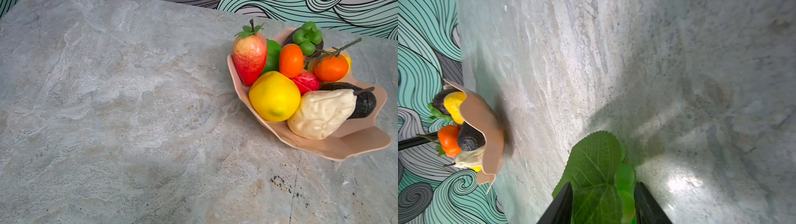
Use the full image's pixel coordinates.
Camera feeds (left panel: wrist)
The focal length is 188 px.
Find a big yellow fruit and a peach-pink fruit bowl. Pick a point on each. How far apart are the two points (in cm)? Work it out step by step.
Big yellow fruit: at (274, 95), depth ≈ 24.5 cm
Peach-pink fruit bowl: at (348, 148), depth ≈ 25.6 cm
Offset across the image ≈ 12.4 cm
Depth offset = 25.6 − 24.5 = 1.1 cm
Straight-line distance = √(offset across the image² + depth offset²) = √(12.4² + 1.1²) = 12.4 cm
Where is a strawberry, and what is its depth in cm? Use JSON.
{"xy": [249, 55], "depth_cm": 25.4}
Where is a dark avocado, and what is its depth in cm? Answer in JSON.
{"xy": [365, 102], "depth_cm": 26.1}
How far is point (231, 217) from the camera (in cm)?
22.7
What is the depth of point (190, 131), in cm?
28.1
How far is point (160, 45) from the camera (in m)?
0.37
